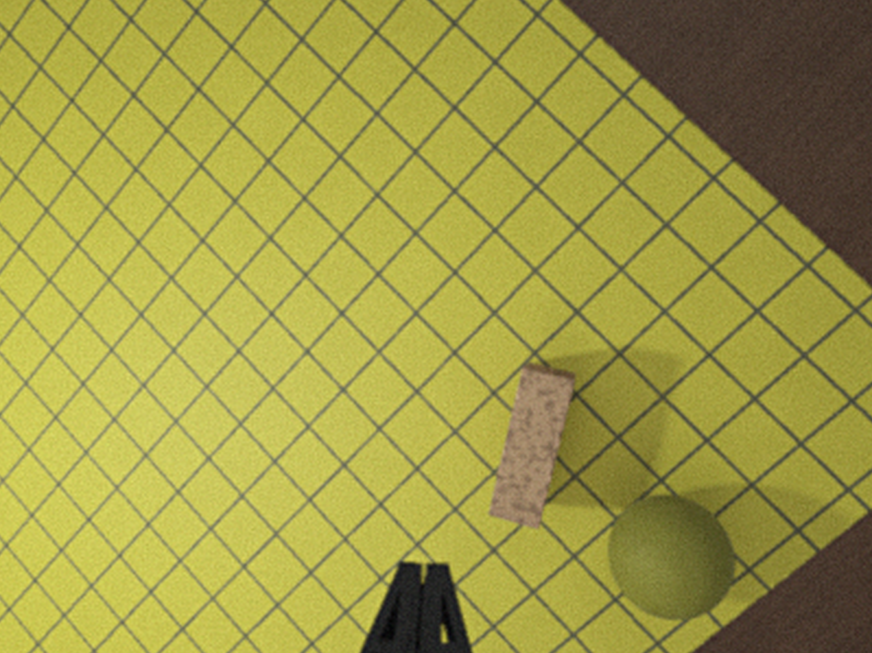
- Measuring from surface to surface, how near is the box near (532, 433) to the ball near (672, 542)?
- 3.9 cm
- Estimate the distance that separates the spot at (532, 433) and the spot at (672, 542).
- 9.0 cm
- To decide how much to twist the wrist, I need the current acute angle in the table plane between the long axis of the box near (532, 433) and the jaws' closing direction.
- 78°
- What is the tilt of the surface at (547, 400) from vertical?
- 90°
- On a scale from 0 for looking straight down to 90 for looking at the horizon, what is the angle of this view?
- 14°
